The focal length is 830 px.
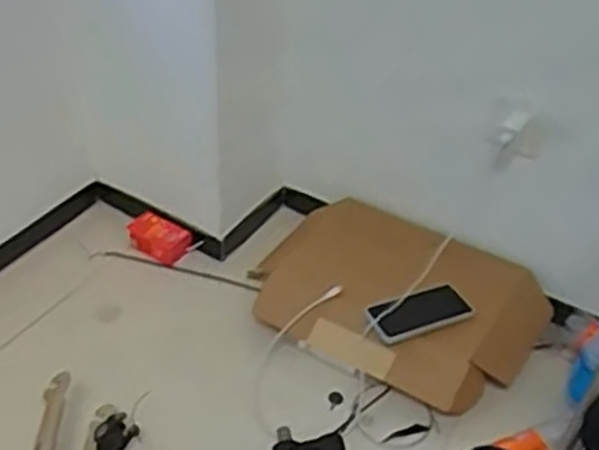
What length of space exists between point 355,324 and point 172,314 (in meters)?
0.319

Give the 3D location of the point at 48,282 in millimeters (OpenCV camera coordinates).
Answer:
(-444, 102, 1466)

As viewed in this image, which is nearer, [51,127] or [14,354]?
[14,354]

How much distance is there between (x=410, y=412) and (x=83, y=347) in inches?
21.13

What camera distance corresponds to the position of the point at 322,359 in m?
1.303

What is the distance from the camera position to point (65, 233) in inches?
61.34

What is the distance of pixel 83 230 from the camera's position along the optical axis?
1565mm

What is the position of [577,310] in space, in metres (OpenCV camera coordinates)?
(0.460, 0.141, 1.379)

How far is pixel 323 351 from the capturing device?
130.6 cm

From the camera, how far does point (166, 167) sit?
169.2 cm

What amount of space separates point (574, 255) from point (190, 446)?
2.304ft

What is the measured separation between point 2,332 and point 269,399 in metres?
0.470

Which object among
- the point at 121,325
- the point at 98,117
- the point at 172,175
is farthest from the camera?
the point at 172,175

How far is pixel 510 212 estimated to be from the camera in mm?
1367

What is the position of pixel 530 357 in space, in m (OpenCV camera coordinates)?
(0.380, 0.216, 1.368)

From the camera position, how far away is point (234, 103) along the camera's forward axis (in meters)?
1.675

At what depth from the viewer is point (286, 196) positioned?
65.86 inches

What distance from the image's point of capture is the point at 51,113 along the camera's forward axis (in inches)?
58.84

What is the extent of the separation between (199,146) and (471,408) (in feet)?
2.530

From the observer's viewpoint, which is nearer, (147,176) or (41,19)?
(41,19)

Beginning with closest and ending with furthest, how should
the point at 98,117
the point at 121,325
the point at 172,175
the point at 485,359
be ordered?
1. the point at 485,359
2. the point at 121,325
3. the point at 98,117
4. the point at 172,175

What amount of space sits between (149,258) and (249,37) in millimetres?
467
